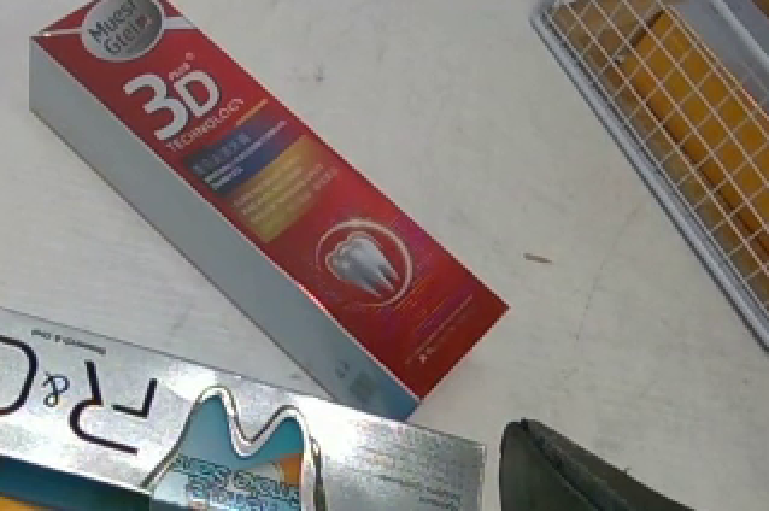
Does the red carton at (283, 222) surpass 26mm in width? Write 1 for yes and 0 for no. 1
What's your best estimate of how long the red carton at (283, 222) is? Estimated 191mm.
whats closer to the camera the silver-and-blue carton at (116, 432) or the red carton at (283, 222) The silver-and-blue carton sits closer.
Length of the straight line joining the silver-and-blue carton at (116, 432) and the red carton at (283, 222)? That's roughly 97mm.
